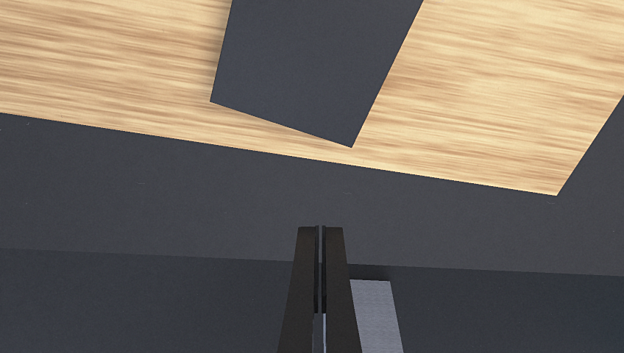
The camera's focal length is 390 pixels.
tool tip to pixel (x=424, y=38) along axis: 25 centimetres
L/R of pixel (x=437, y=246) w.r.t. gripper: Right
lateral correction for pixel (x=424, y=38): Right
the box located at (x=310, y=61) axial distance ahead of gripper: 21 centimetres
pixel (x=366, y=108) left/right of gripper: Right
